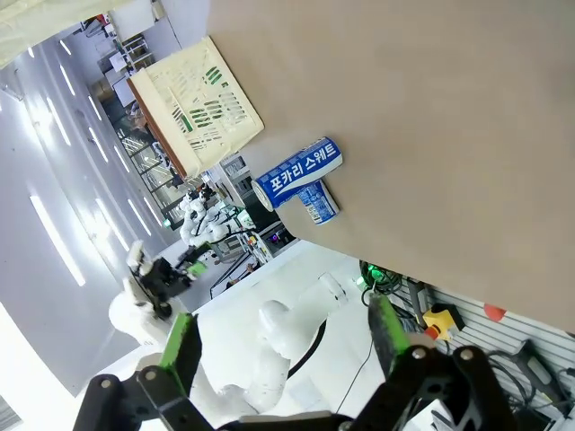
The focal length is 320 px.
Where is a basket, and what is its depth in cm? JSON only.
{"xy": [196, 108], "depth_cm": 63.0}
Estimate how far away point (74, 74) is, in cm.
543.3
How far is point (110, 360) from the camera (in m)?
2.661
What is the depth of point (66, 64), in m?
5.410
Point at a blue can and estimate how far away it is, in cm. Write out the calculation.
Pixel: (310, 163)
Opposite edges: (288, 157), (307, 186)
Span in pixels = sqrt((307 - 288)**2 + (186 - 157)**2) = 35 px
Actual span ~ 4.9 cm
Distance from the camera = focal length * actual span / span in pixels = 320 * 4.9 / 35 = 44.8 cm
